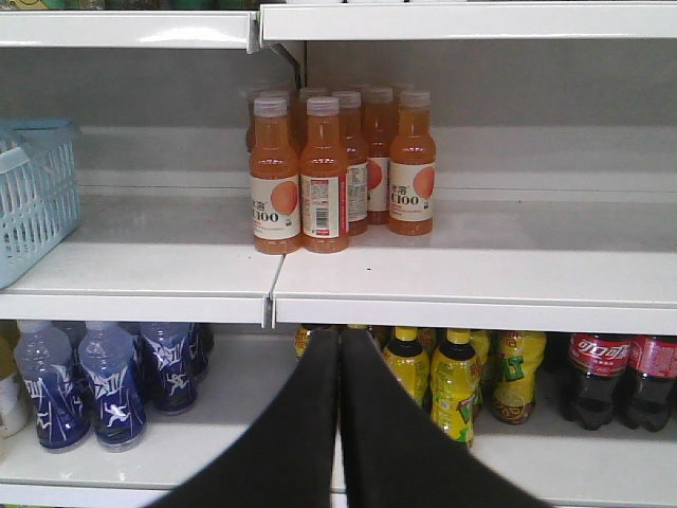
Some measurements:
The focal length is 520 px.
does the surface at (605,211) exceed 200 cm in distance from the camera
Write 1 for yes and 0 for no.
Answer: 0
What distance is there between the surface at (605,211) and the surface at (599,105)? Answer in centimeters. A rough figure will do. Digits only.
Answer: 16
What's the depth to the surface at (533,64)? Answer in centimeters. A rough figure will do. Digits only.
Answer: 80
